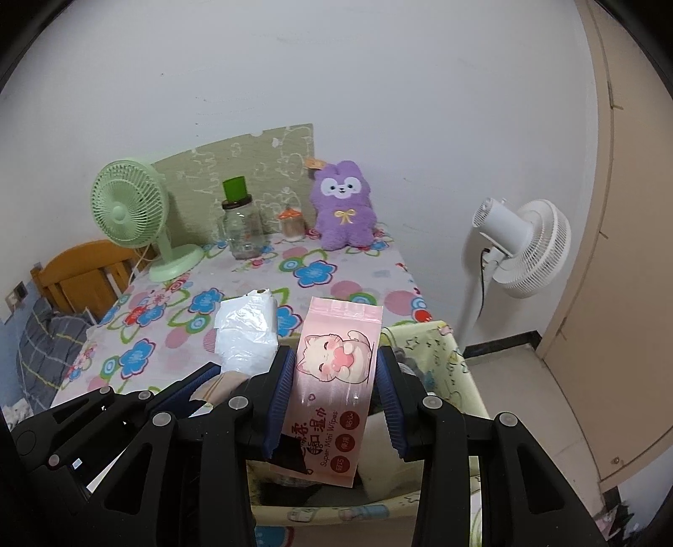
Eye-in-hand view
- Give me the depth of point (x=503, y=221).
- roughly 528 millimetres
- Need to know if point (x=469, y=126) is further from the camera than point (x=501, y=200). (Y/N)
- N
- Let me check the distance from point (x=503, y=221) to point (x=370, y=92).
- roughly 459 millimetres
- dist point (x=438, y=197) to point (x=501, y=200)?
- roughly 235 millimetres
- Not the pixel distance, the real one: how far is point (x=247, y=388) from point (x=465, y=427)?
- roughly 77 millimetres
